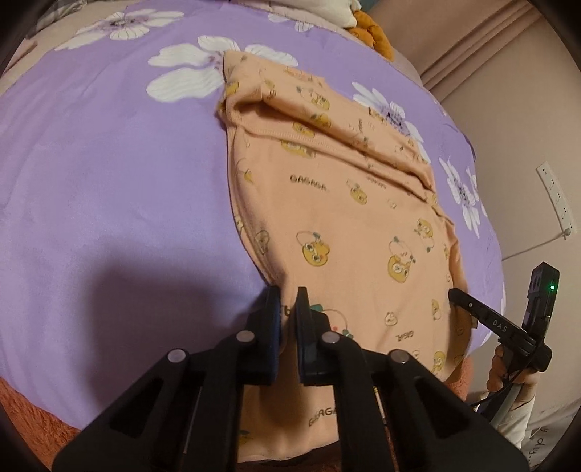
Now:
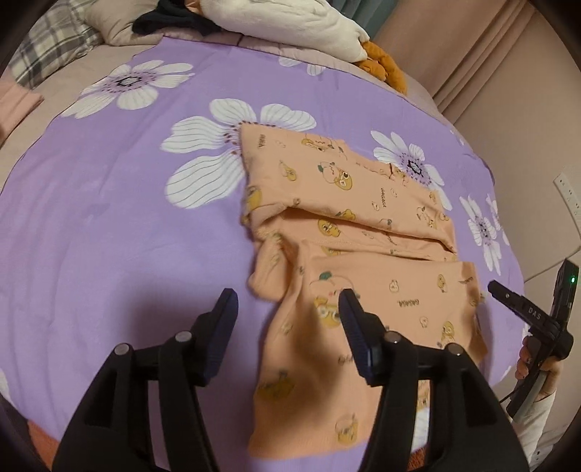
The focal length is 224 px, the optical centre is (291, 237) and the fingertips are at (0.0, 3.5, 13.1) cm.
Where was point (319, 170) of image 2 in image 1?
[297, 90]
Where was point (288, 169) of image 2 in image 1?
[267, 80]
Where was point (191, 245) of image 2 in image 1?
[164, 126]
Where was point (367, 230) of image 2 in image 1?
[343, 144]
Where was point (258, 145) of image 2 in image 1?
[240, 59]
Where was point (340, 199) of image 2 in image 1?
[316, 110]
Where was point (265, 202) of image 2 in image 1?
[241, 88]
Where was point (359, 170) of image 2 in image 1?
[337, 101]
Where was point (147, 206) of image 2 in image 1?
[128, 98]
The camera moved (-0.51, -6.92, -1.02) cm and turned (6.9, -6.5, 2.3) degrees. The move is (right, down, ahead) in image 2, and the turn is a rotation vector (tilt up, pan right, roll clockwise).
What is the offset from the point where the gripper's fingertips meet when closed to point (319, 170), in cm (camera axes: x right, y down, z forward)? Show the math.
In image 1: (297, 90)
Lens distortion: too large to triangulate
Depth by eye ≈ 25.3 cm
Right of the camera ≈ 3.3 cm
Down from the camera ≈ -7.9 cm
Offset = (right, down, depth) - fingertips = (3.3, -7.9, 25.3) - (0.0, 3.5, 13.1) = (3.3, -11.4, 12.2) cm
Between the fingers? no
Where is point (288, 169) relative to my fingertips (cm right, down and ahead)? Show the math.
In image 1: (267, 80)
Lens distortion: too large to triangulate
Depth by eye ≈ 21.7 cm
Right of the camera ≈ -0.2 cm
Down from the camera ≈ -6.9 cm
Offset = (right, down, depth) - fingertips = (-0.2, -6.9, 21.7) - (0.0, 3.5, 13.1) = (-0.2, -10.4, 8.6) cm
Between the fingers? no
